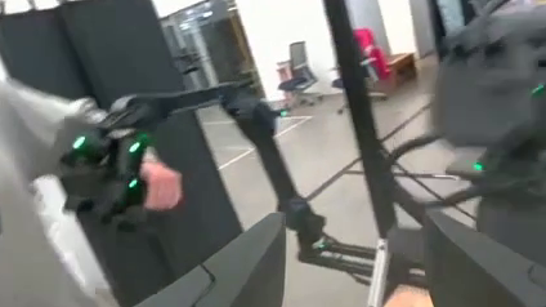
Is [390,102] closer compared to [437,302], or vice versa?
[437,302]

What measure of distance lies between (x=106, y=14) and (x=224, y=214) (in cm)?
141.8

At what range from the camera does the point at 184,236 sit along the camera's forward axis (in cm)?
270.4

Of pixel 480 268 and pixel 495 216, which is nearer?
pixel 480 268

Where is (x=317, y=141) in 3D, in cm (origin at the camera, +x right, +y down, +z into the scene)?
(50.8, -13.6, 466.1)

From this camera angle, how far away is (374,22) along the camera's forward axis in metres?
5.717

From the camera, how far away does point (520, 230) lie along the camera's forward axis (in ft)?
0.752

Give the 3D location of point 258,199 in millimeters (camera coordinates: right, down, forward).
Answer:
(-118, 401, 3688)

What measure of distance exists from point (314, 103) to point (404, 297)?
17.517 ft

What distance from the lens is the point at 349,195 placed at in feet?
10.571

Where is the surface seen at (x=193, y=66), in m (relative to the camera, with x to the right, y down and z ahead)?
(-1.051, -1.175, 5.811)

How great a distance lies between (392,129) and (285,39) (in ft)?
7.313

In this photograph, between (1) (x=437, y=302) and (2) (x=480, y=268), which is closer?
(2) (x=480, y=268)

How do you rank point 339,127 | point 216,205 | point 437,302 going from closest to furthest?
point 437,302, point 216,205, point 339,127

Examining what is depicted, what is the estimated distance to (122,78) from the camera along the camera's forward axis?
2.363m

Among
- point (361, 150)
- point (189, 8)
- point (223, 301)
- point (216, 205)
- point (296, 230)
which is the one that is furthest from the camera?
point (189, 8)

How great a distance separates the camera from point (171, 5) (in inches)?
220.45

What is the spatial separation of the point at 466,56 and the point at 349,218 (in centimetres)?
274.2

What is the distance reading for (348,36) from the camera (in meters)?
0.688

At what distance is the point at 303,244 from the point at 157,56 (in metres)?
1.854

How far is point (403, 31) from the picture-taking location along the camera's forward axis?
18.710 ft

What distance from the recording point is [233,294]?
64 mm

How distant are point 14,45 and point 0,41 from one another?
55mm
